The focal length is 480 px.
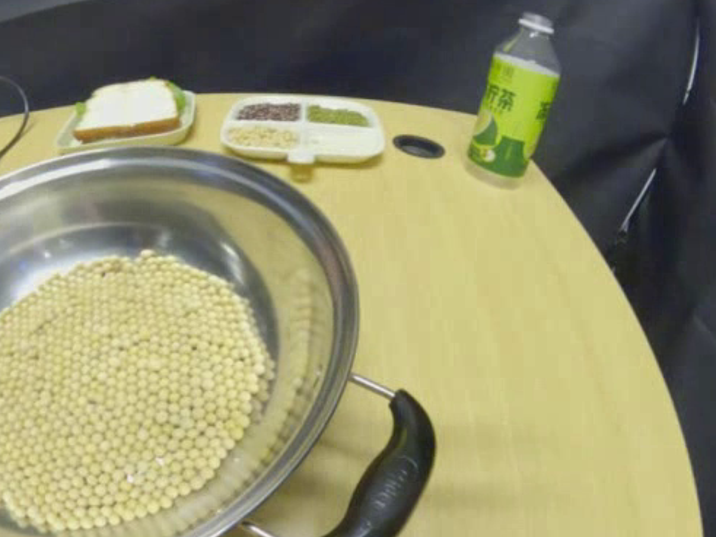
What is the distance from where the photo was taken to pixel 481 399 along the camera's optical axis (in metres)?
0.25

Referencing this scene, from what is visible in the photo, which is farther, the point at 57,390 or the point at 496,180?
the point at 496,180

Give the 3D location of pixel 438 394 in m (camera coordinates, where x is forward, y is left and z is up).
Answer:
(0.249, -0.046, -0.076)

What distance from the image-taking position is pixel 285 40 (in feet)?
2.08

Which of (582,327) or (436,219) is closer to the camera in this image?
(582,327)

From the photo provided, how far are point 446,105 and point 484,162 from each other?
36.0 cm

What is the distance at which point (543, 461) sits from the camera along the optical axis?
0.22 meters

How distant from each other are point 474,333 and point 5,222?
30.5cm

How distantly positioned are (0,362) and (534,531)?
12.02 inches

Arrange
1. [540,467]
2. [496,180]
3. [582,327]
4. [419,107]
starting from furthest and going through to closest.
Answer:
[419,107] > [496,180] > [582,327] > [540,467]

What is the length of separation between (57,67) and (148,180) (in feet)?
1.80

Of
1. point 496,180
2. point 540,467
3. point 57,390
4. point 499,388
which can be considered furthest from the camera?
point 496,180

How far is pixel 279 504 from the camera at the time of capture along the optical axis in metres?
0.18

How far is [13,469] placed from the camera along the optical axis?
0.514ft

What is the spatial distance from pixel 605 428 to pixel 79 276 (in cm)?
34.0

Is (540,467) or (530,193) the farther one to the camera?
(530,193)

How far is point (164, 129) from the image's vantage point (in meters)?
0.43

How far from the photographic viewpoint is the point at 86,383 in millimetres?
200

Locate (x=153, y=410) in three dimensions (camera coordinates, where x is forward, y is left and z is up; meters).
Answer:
(0.196, 0.095, -0.074)

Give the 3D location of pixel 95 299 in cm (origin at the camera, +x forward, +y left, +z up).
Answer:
(24.0, 14.9, -1.5)

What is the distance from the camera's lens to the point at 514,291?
13.00 inches

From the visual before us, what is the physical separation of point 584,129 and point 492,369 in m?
0.68

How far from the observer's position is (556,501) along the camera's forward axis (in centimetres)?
20.6
